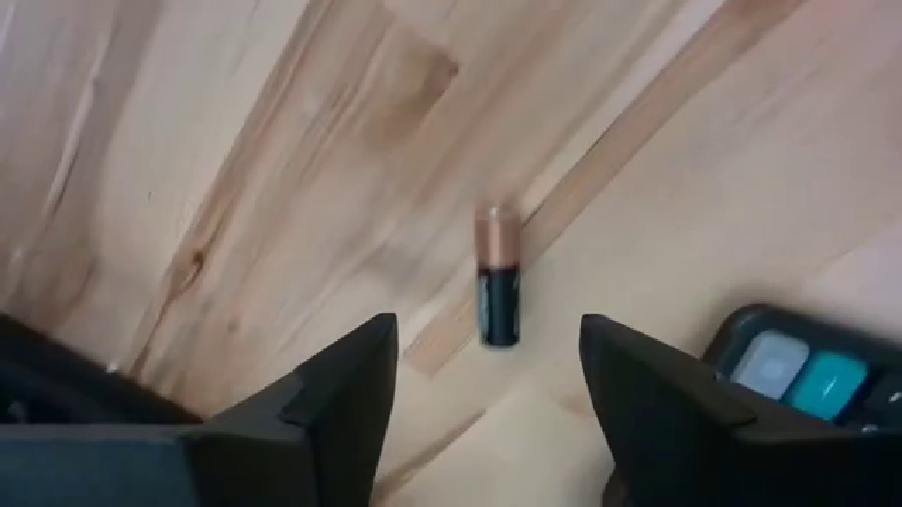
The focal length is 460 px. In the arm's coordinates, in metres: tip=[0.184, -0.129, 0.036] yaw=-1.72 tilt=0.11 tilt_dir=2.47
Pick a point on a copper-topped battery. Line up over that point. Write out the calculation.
Copper-topped battery: pixel (499, 226)
Where the gripper would land: (492, 255)
Gap right in the picture ≈ 0.002 m
Gap up in the picture ≈ 0.009 m
Picture right, in the arm's axes = (cos(yaw), sin(yaw)) = (cos(-1.72), sin(-1.72)) = (-0.149, -0.989)
Picture up, in the arm's axes = (-sin(yaw), cos(yaw)) = (0.989, -0.149)
Move = gap right × picture right + gap up × picture up = 0.002 × (-0.149, -0.989) + 0.009 × (0.989, -0.149) = (0.009, -0.003) m
New position = tip + move = (0.184, -0.129) + (0.009, -0.003) = (0.193, -0.132) m
Length of the move = √(0.009² + (-0.003)²) = 0.009 m
Lined up to begin with (within 0.02 m)? 0.009 < 0.02, so yes
